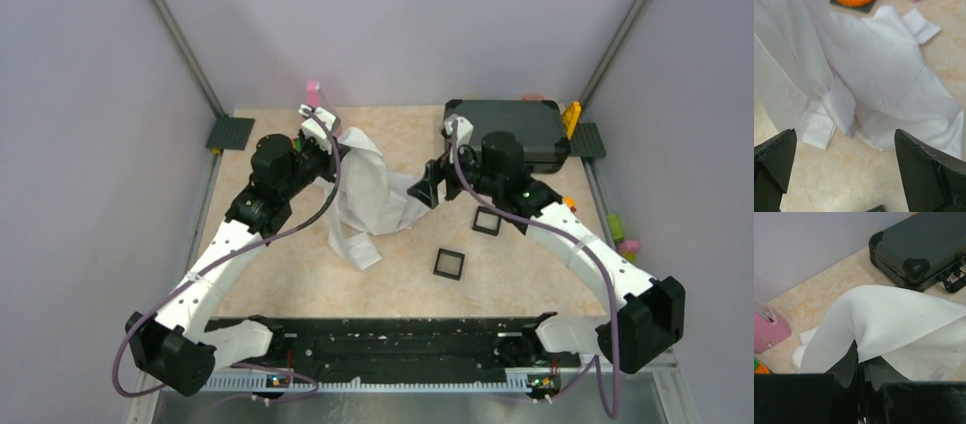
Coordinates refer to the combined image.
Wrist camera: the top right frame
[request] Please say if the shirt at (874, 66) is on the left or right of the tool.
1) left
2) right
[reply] 2
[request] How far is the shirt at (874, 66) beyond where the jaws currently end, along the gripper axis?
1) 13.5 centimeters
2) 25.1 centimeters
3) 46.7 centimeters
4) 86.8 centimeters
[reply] 2
